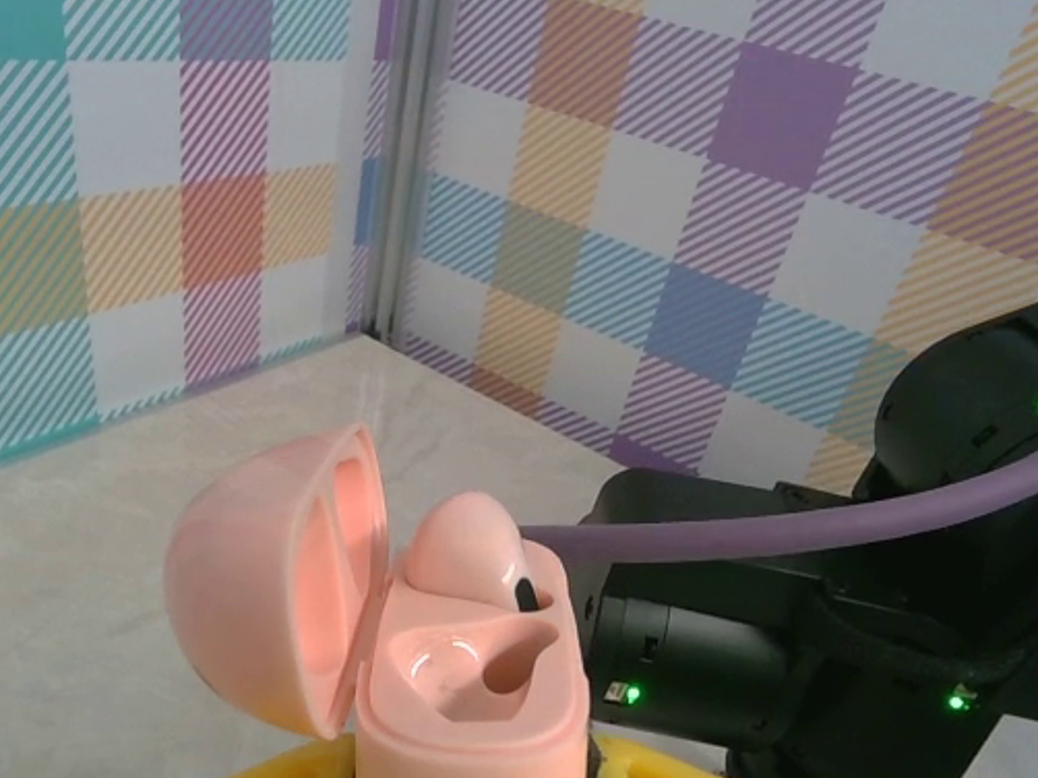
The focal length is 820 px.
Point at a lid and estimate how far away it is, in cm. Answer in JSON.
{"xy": [278, 555], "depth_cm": 6.8}
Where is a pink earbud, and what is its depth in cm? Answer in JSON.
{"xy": [466, 551], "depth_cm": 8.6}
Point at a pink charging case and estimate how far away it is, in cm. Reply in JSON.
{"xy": [296, 617], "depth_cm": 6.8}
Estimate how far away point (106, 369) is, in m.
0.647
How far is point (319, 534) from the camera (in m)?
0.079
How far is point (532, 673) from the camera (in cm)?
7.6
